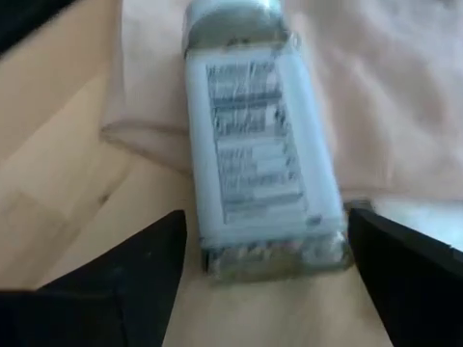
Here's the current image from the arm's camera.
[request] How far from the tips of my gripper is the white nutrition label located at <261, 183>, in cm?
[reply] 2.6 cm.
